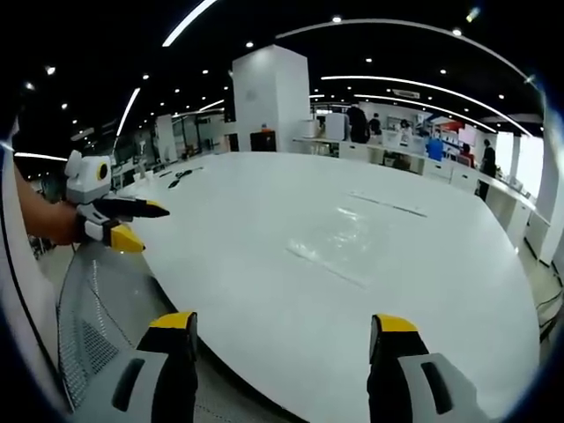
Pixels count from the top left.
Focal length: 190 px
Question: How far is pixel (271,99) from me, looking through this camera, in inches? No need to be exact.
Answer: 98 inches

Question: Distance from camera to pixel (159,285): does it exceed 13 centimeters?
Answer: yes

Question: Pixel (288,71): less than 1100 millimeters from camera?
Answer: no

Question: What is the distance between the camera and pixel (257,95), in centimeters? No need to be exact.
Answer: 261 centimeters

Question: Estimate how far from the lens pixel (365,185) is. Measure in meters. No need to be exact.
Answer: 0.67 meters

